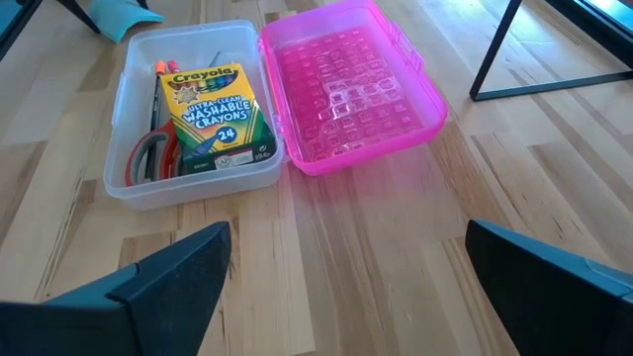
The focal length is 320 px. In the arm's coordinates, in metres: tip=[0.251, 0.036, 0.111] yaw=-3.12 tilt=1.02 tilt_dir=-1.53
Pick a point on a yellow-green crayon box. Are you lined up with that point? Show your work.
Yellow-green crayon box: at (223, 130)
Spot straight below the gripper: (343, 326)
Offset right in the picture ≈ -0.091 m
Offset up in the picture ≈ 0.133 m
Picture right, in the arm's axes = (cos(yaw), sin(yaw)) = (cos(-3.12), sin(-3.12)) = (-1.000, -0.022)
Picture up, in the arm's axes = (-sin(yaw), cos(yaw)) = (0.022, -1.000)
Move = offset right · picture right + offset up · picture up = -0.091 · (-1.000, -0.022) + 0.133 · (0.022, -1.000) = (0.094, -0.131) m
Goal = tip + move = (0.251, 0.036) + (0.094, -0.131) = (0.345, -0.095) m
Distance to move = √(0.094² + (-0.131)²) = 0.161 m
Lined up (within 0.02 m)? 0.161 ≥ 0.02, so no
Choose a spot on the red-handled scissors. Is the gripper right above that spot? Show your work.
Red-handled scissors: at (163, 133)
Spot straight below the gripper: (343, 326)
Offset right in the picture ≈ -0.152 m
Offset up in the picture ≈ 0.149 m
Picture right, in the arm's axes = (cos(yaw), sin(yaw)) = (cos(-3.12), sin(-3.12)) = (-1.000, -0.022)
Picture up, in the arm's axes = (-sin(yaw), cos(yaw)) = (0.022, -1.000)
Move = offset right · picture right + offset up · picture up = -0.152 · (-1.000, -0.022) + 0.149 · (0.022, -1.000) = (0.155, -0.146) m
Goal = tip + move = (0.251, 0.036) + (0.155, -0.146) = (0.406, -0.110) m
Distance to move = √(0.155² + (-0.146)²) = 0.213 m
Lined up (within 0.02 m)? 0.213 ≥ 0.02, so no
